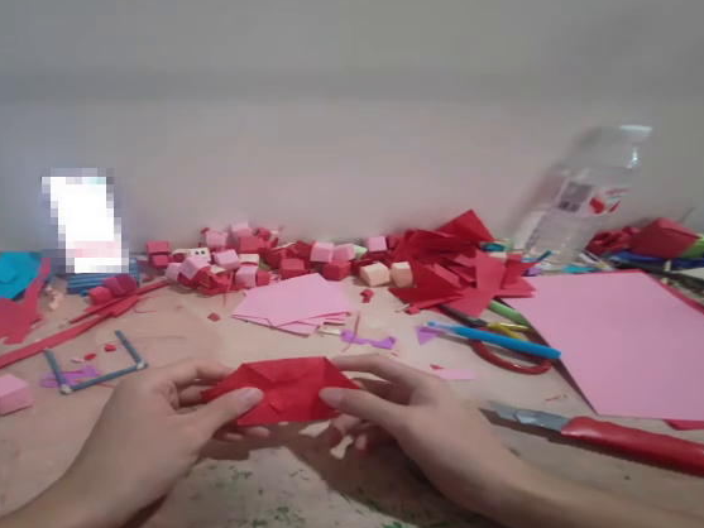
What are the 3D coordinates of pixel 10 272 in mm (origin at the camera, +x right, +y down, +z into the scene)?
(-440, 4, 445)

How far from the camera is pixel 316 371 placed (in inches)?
10.31

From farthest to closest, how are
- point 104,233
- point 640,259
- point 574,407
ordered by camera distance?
point 640,259
point 104,233
point 574,407

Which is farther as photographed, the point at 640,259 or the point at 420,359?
the point at 640,259

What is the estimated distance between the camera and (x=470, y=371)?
1.299 ft

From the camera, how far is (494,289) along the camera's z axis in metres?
0.548

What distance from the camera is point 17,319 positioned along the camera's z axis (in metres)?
0.370

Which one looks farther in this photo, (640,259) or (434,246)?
(640,259)

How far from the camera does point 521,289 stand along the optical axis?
57.4cm

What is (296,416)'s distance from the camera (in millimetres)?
254

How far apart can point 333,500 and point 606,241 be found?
25.90 inches

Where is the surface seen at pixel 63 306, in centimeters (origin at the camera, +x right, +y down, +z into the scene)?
(-33.6, 5.9, 40.7)

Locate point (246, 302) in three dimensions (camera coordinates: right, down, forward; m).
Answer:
(-0.125, 0.058, 0.466)

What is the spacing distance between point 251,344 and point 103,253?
0.299 meters

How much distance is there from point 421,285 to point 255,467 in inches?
14.22

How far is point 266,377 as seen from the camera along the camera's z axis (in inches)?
9.66

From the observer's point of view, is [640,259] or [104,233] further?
[640,259]

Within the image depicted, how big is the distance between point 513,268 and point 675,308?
7.20 inches

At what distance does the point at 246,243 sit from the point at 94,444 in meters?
0.412

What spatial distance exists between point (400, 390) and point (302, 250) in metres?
0.336

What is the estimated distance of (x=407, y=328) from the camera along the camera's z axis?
0.454 metres

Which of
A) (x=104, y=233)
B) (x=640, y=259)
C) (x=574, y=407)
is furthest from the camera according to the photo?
(x=640, y=259)

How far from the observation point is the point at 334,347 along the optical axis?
40.2 cm
